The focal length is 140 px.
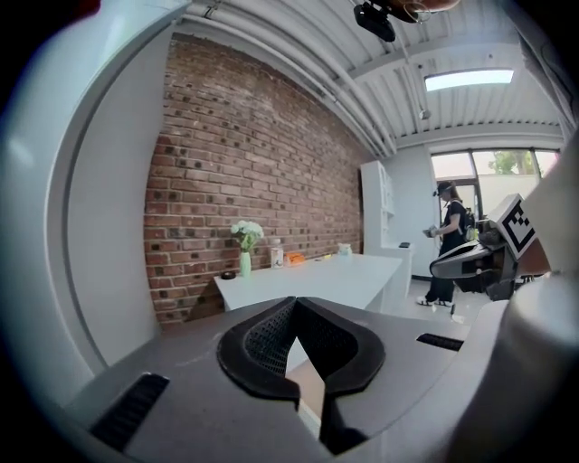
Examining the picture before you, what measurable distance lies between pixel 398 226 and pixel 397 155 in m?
1.47

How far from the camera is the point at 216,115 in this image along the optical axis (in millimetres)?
607

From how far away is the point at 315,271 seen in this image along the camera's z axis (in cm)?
78.0

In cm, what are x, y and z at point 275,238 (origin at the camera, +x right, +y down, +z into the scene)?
(-11.6, 5.4, 90.7)

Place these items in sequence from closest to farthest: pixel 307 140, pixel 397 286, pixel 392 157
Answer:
pixel 307 140, pixel 397 286, pixel 392 157

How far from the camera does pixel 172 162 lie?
0.50 meters

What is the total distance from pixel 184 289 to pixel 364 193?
2080 millimetres

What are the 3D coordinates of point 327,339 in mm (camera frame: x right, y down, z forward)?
(20, 64, 66)

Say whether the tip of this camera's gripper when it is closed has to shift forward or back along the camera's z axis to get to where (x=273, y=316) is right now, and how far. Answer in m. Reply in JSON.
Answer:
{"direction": "back", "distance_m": 0.033}

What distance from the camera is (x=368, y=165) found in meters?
1.66

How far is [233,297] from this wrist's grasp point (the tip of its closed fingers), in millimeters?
444

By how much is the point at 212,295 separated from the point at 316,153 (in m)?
1.38

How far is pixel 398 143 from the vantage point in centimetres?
211.5

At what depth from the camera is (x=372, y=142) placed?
6.486 feet

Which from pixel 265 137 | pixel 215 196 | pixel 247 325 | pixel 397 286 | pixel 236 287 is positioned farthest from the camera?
pixel 397 286

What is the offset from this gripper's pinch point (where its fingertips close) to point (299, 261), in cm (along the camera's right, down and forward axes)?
(3.9, 16.1, 80.1)

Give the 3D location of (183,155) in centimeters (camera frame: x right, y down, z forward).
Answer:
(-54.8, -37.2, 52.7)

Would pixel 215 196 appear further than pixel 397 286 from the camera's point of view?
No

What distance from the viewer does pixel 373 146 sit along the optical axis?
2.13 m

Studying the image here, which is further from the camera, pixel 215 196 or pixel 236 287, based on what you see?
pixel 215 196

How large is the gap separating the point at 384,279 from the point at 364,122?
2076 millimetres

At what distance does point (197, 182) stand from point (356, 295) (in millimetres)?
884

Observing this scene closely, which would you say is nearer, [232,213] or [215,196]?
[215,196]

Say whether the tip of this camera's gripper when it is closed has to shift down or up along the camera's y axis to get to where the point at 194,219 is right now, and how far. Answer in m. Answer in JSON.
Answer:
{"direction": "up", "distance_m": 0.107}

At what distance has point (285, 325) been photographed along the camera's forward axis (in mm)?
88

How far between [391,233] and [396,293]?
4.515 ft

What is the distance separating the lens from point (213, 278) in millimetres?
646
